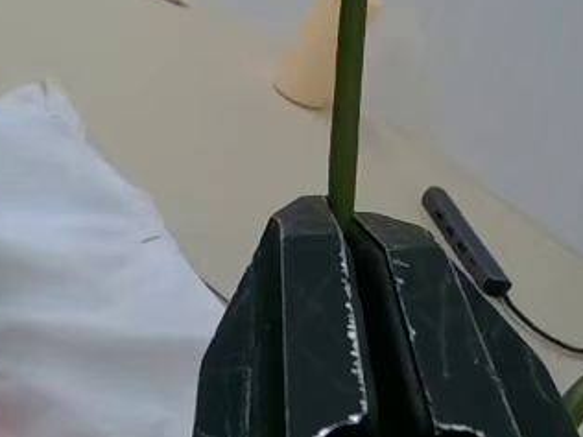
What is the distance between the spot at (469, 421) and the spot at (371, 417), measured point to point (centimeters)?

0.8 centimetres

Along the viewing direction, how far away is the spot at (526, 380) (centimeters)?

6.6 centimetres

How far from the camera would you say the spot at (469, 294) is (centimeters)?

7.3 centimetres

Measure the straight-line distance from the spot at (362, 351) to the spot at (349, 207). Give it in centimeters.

2.8 centimetres

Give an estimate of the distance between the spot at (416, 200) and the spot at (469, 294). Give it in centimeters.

53.6 centimetres

